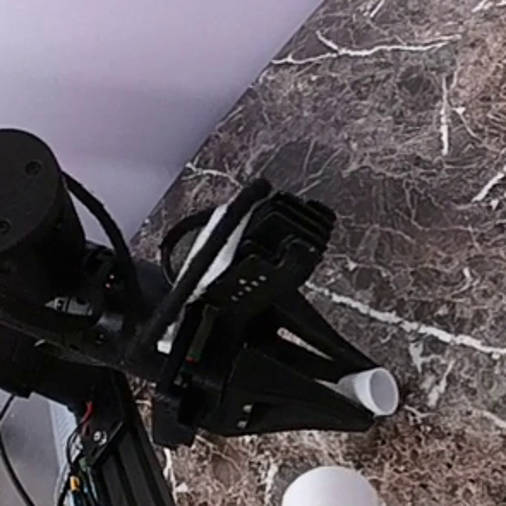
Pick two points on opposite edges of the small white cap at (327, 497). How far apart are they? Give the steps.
True span ≈ 1.9 cm
Opposite edges: (284, 499), (378, 496)
Apparent span = √((378 − 284)² + (499 − 496)²) = 94 px
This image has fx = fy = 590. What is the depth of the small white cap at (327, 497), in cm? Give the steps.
Depth = focal length × true span / apparent span = 590 × 1.9 / 94 = 11.9 cm
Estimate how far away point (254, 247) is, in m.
0.20
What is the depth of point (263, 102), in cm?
62.2
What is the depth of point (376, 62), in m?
0.51
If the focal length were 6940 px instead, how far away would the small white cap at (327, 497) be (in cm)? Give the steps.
Depth = focal length × true span / apparent span = 6940 × 1.9 / 94 = 140.3 cm
